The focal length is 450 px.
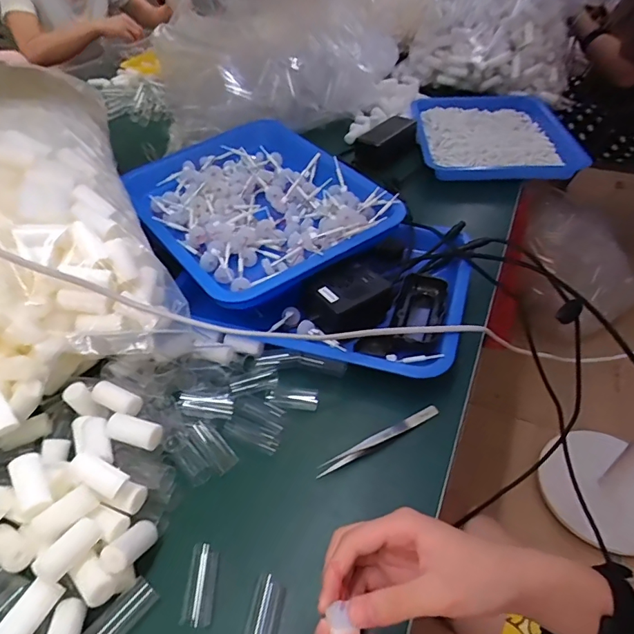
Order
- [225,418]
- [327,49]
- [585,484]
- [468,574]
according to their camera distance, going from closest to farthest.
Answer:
[468,574] < [225,418] < [327,49] < [585,484]

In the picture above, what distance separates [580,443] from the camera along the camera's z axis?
1.163m

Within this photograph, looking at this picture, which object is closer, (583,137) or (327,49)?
(327,49)

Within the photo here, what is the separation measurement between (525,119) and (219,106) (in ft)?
2.054

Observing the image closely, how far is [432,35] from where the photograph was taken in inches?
42.31

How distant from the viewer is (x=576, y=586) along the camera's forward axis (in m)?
0.295

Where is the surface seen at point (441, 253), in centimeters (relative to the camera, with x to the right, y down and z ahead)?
(15.4, -7.9, 56.1)

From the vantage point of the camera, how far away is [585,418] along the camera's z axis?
1289 millimetres

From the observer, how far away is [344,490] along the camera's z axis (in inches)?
15.06

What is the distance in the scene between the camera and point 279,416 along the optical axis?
42.7 cm

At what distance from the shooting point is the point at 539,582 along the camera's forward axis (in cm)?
28.6

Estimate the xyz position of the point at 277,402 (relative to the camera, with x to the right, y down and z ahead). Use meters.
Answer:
(-0.038, 0.083, 0.437)

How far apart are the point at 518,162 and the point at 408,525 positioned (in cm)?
73.7

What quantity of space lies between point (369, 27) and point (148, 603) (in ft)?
3.833

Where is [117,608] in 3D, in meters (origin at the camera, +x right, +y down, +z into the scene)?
(-0.138, 0.202, 0.316)

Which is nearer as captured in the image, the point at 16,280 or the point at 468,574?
the point at 468,574

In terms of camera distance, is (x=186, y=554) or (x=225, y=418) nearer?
(x=186, y=554)

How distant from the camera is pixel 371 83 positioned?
102.2 centimetres

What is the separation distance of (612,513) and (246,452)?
107.1 cm

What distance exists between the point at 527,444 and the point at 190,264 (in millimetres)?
1143

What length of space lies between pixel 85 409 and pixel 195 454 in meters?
0.105

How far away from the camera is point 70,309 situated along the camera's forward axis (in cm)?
39.8

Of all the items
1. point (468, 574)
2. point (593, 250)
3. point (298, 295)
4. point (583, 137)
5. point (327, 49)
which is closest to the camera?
point (468, 574)
